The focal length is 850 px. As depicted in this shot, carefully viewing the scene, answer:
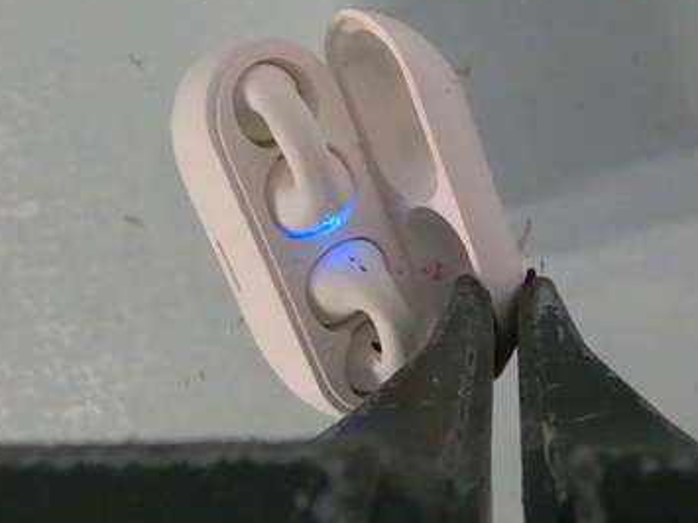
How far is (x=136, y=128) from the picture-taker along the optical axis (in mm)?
183

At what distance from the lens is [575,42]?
0.151 meters

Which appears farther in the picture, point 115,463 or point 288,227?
point 288,227

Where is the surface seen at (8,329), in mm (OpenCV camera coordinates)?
(-77, 15, 216)

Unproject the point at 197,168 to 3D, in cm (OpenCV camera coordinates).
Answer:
(-2.2, -1.5, 13.5)

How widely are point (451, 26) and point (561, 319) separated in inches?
2.60

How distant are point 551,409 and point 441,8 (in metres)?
0.093

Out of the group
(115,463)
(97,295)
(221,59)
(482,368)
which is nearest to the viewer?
(115,463)

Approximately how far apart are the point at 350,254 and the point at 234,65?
0.110 feet

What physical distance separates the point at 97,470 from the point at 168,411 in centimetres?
18.3

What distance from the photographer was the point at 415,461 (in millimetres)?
74

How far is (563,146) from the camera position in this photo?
0.160 metres

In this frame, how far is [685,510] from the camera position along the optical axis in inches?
1.25

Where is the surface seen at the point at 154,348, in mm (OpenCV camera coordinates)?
(-43, 20, 208)

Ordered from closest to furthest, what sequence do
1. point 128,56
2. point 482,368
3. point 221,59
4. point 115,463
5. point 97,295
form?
point 115,463 < point 482,368 < point 221,59 < point 128,56 < point 97,295

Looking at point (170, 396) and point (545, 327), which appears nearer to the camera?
point (545, 327)

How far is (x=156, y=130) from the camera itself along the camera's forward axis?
0.182 m

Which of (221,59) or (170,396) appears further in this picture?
(170,396)

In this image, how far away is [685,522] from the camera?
0.104ft

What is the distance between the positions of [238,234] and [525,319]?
47mm

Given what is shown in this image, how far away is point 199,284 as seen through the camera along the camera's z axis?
197 mm

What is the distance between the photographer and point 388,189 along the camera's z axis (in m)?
0.137

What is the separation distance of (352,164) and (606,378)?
5.9 cm
